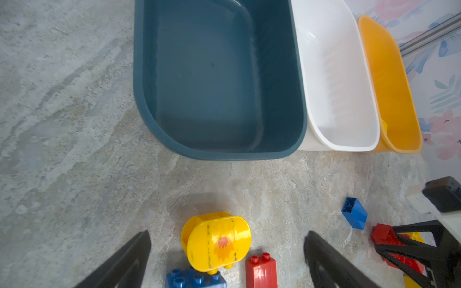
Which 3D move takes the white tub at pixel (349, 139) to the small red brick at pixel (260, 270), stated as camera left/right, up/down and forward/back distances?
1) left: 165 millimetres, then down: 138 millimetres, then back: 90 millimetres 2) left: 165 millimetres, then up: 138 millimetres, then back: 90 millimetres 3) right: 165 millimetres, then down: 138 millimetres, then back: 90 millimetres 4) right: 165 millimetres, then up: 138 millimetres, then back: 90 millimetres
1
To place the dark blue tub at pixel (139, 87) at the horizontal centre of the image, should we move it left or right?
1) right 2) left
1
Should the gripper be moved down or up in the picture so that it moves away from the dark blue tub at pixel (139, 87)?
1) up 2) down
2
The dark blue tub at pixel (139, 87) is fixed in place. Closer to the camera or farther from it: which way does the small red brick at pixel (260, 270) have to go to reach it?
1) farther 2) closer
2
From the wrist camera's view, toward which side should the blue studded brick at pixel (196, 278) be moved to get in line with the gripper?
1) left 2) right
2
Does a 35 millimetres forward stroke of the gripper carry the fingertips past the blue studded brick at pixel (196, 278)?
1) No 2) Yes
2
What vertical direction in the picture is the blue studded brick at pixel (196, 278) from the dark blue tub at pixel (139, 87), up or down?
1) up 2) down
2
